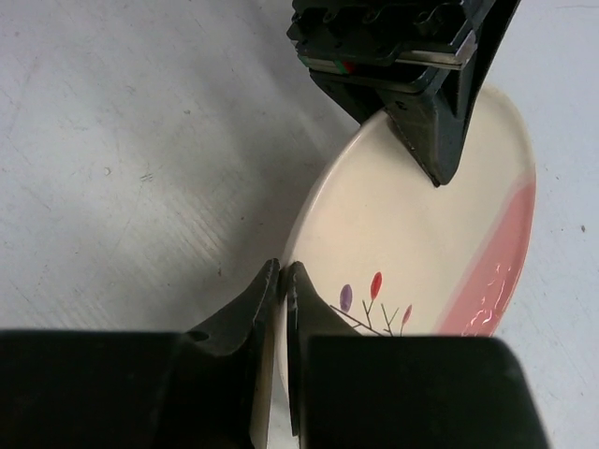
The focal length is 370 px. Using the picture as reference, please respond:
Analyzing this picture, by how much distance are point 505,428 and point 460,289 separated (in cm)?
21.9

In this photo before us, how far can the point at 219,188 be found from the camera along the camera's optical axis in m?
0.216

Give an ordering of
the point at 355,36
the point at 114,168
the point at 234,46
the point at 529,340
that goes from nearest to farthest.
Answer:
the point at 355,36
the point at 114,168
the point at 234,46
the point at 529,340

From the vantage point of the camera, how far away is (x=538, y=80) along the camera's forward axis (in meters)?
0.330

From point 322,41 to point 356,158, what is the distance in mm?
47

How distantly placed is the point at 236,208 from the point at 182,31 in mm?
109

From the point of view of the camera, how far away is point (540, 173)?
0.322 m

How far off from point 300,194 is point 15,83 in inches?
6.33

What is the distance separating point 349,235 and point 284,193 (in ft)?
0.257

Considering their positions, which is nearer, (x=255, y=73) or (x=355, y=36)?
(x=355, y=36)

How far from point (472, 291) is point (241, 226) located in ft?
0.509

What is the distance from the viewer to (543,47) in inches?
13.21

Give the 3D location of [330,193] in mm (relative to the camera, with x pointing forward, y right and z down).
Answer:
(151, 13, -15)

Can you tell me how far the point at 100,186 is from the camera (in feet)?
0.632

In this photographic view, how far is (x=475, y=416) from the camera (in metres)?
0.029

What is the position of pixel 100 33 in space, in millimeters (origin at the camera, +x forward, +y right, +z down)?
(198, -109, -107)

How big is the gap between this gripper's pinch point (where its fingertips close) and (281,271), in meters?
0.013

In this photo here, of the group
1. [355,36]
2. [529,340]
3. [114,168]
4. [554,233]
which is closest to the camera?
[355,36]

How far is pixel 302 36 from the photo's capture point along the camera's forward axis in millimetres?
143

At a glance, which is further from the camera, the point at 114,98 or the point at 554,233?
the point at 554,233

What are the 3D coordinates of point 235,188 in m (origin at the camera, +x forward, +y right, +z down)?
(0.220, -0.039, -0.025)

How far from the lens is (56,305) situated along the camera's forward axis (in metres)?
0.181

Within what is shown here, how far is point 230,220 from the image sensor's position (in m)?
0.217

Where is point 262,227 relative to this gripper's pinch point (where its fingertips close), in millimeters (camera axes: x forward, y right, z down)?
(75, -16, -18)

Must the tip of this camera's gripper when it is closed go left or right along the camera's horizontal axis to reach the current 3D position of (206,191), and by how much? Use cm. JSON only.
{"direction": "left", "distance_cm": 4.8}

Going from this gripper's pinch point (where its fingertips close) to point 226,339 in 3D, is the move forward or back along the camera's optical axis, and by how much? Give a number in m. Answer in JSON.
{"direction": "back", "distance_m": 0.076}

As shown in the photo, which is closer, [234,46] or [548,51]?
[234,46]
